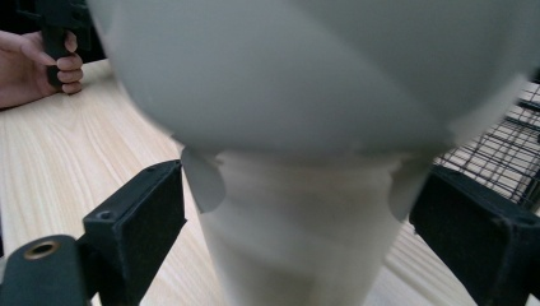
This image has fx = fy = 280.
lens-to-surface at (457, 283) distance (metres) ... 0.17
deeper of the surface at (32, 88) and the surface at (471, 168) ... surface at (32, 88)
the surface at (157, 189) depth (metres) ... 0.08
depth of the surface at (45, 191) (metres) ... 0.24
